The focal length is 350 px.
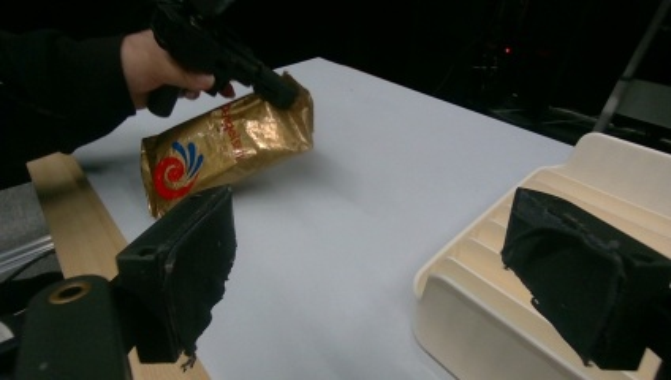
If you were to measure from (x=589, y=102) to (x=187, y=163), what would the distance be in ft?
7.26

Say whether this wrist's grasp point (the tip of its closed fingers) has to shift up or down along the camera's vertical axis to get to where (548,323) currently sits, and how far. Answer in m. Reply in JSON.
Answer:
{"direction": "down", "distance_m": 0.064}

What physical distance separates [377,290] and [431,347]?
0.216 ft

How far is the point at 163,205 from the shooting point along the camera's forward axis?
347 millimetres

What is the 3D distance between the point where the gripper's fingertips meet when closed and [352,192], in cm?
26.6

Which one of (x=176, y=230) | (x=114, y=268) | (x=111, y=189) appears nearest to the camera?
(x=176, y=230)

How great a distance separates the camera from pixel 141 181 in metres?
0.39

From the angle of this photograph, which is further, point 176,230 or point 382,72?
point 382,72

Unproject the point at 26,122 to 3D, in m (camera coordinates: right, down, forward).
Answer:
(-0.275, -0.060, 0.305)

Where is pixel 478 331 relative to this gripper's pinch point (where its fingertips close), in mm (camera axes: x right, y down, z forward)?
(64, 65, 61)

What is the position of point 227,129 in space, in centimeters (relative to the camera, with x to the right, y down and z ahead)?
(-11.0, -6.2, 35.1)

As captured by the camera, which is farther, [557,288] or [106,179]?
[106,179]

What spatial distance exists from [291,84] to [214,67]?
0.246ft

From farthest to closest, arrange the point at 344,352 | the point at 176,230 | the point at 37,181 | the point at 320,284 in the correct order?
1. the point at 37,181
2. the point at 320,284
3. the point at 344,352
4. the point at 176,230

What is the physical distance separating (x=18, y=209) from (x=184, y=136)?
54.82 inches

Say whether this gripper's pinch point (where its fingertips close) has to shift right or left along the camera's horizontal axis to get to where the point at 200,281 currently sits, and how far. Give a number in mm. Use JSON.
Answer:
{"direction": "left", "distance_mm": 38}

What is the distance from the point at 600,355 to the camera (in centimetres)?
6.5

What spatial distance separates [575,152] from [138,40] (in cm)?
40.9

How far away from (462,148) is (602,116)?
4.695 ft

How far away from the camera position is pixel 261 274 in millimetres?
289

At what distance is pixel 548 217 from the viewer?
76 millimetres

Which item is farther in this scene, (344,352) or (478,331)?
(344,352)

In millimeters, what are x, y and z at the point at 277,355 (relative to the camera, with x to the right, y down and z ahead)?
(-39, 113, 234)

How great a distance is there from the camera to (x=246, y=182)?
39.3 centimetres

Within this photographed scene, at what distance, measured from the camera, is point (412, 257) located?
11.95 inches

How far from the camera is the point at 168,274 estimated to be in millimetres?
62

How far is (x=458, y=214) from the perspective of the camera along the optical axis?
350mm
